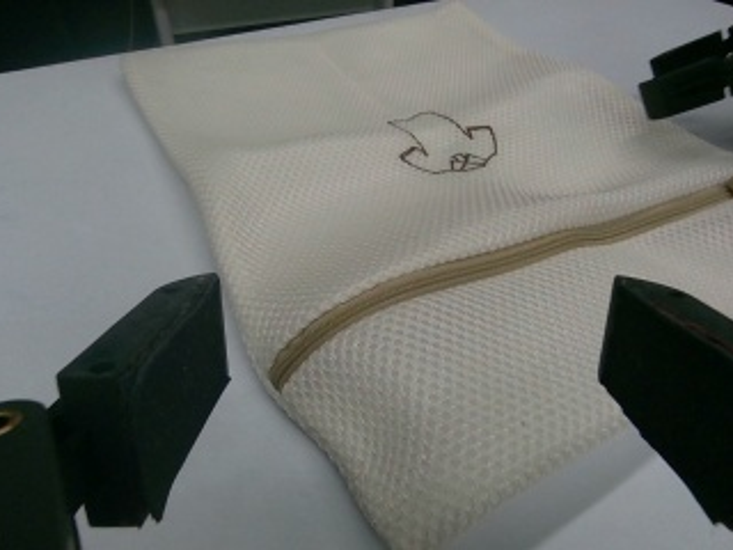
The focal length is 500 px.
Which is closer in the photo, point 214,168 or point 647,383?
point 647,383

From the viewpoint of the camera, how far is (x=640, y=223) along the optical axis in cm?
24.3

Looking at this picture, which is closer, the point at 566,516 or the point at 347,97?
the point at 566,516

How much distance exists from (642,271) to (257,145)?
0.660ft

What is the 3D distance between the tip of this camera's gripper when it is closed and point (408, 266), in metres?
0.084

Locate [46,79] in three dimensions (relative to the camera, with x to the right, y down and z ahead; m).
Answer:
(-0.224, -0.137, 0.345)

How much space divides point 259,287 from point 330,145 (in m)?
0.108

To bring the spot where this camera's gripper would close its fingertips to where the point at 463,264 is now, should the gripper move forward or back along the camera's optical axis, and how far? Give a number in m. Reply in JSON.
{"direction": "forward", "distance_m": 0.089}

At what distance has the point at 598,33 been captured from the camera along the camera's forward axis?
1.459 feet

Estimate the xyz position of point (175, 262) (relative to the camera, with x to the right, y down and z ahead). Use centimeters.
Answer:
(-8.6, -0.6, 22.4)

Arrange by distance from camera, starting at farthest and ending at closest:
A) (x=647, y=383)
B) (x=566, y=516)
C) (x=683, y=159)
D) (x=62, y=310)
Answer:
(x=683, y=159) → (x=62, y=310) → (x=566, y=516) → (x=647, y=383)

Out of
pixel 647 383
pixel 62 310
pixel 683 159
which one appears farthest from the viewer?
pixel 683 159

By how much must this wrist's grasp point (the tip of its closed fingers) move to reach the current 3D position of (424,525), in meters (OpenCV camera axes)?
(0.007, 0.065, 0.029)

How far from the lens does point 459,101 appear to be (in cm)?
33.7

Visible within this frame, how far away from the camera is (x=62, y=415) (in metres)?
0.065

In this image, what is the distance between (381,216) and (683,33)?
40.4cm

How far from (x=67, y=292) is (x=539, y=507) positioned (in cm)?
20.1

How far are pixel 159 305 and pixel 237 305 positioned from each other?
0.126 m

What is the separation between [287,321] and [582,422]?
10.8 cm

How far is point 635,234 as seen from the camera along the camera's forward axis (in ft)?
0.783

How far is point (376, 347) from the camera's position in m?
0.173

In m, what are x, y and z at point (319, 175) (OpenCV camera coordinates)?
(-0.025, -0.054, 0.268)

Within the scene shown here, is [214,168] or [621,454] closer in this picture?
[621,454]

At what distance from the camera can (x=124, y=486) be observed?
0.221 feet

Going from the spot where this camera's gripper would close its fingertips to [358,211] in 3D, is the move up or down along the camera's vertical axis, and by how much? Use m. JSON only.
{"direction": "up", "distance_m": 0.039}

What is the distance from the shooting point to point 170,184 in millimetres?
265

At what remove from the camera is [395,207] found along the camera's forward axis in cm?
25.4
